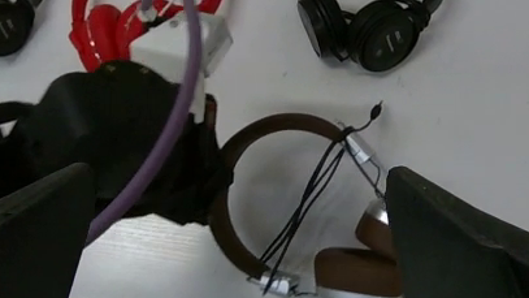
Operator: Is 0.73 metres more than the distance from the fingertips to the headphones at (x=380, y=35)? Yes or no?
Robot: Yes
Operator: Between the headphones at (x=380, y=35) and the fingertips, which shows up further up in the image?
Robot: The headphones at (x=380, y=35)
